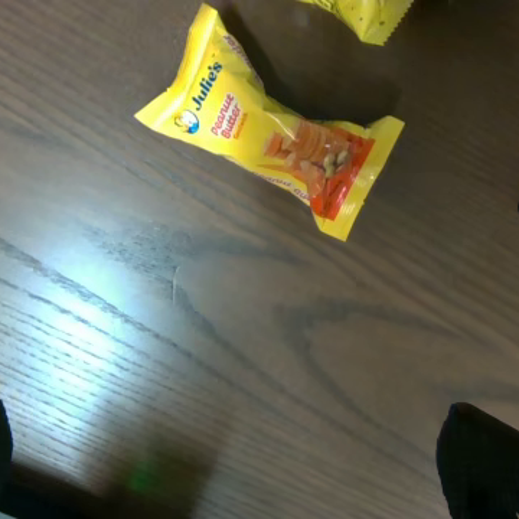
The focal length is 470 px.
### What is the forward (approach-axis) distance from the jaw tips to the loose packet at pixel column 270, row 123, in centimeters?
15 cm

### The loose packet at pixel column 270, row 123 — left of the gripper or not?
no

